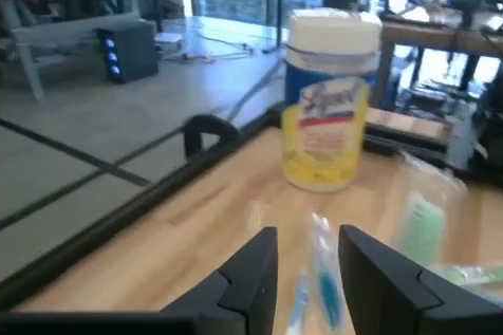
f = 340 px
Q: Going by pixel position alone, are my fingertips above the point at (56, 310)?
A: Yep.
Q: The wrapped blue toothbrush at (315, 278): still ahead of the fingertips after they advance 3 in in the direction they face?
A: yep
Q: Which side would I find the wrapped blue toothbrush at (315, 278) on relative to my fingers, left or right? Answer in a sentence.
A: The wrapped blue toothbrush at (315, 278) is positioned to the gripper's right.
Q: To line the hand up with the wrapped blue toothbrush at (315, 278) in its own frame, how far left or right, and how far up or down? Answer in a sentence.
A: The in-plane displacement from the gripper axis to the wrapped blue toothbrush at (315, 278) amounts to 0.9 in right and 6.1 in down.
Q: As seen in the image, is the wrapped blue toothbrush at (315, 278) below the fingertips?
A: Yep.
